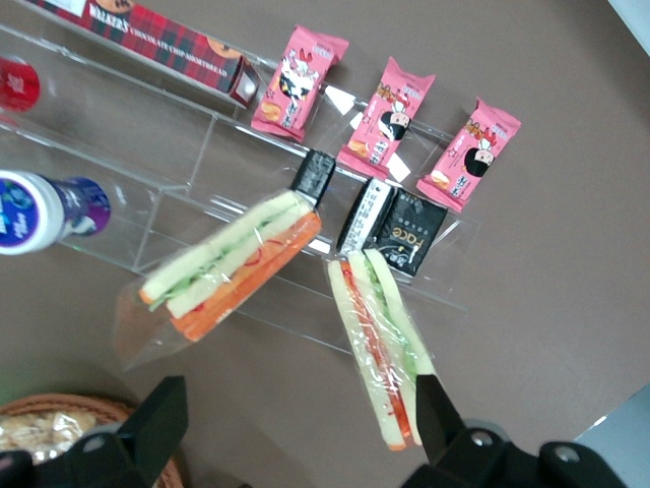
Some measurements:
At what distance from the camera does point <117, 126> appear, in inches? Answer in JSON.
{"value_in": 18.4}
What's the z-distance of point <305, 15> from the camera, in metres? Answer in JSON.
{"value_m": 0.458}
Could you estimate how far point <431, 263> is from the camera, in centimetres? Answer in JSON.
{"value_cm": 49.9}
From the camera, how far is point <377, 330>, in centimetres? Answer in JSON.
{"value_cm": 29.1}
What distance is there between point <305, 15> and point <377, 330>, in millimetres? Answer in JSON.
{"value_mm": 379}
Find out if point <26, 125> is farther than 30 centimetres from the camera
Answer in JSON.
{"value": true}
